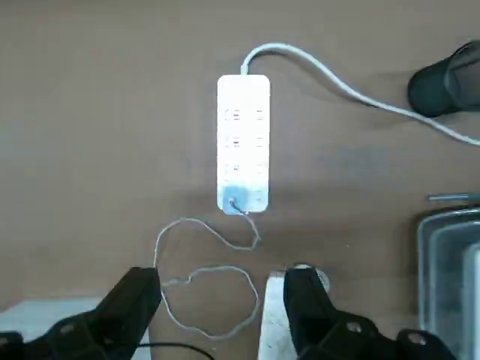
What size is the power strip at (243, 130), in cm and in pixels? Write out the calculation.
Physical span ≈ 21.0 cm
Opposite edges: (243, 75), (243, 210)
Span in the image = 210 − 75 = 135 px
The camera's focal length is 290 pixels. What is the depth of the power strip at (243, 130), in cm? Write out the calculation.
Distance = focal length × physical span / span in the image = 290 × 21.0 / 135 = 45.1 cm
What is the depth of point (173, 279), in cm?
50.0
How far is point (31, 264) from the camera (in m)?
0.502
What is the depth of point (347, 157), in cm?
47.2
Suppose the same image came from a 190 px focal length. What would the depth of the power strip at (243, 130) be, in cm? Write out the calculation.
Distance = focal length × physical span / span in the image = 190 × 21.0 / 135 = 29.6 cm
